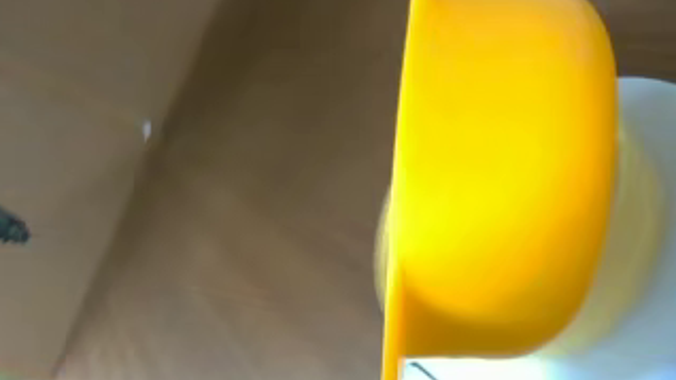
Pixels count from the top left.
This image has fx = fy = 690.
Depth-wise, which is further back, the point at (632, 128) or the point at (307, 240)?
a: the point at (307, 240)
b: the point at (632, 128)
a
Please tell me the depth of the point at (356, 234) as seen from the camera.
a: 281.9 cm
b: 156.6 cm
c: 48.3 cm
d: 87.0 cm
c
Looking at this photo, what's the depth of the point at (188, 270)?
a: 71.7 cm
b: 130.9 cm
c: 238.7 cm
a
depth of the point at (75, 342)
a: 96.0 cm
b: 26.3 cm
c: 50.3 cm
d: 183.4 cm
a
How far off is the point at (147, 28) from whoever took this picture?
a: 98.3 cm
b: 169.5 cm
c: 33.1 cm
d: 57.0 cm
a
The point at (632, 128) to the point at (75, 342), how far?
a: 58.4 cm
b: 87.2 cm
b
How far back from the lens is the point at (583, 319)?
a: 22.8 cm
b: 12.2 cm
a
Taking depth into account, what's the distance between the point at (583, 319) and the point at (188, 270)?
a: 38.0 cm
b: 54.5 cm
b
